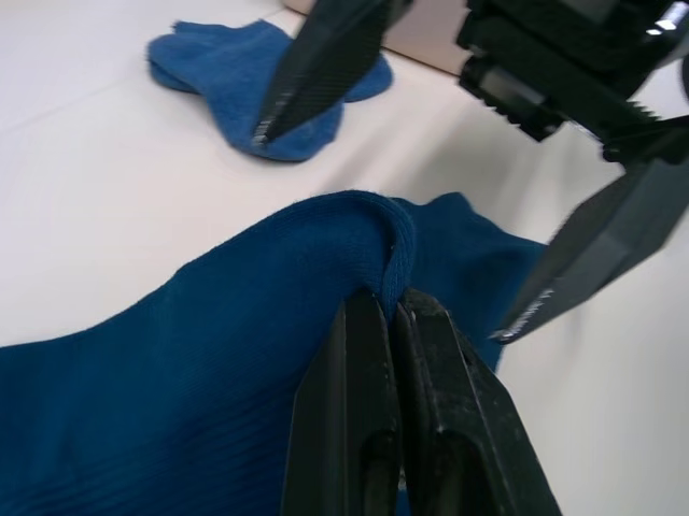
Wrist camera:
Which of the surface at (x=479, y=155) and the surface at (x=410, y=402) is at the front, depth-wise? I'd say the surface at (x=410, y=402).
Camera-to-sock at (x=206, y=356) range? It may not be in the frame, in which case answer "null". Somewhere near 10.5cm.
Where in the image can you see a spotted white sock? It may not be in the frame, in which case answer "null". null
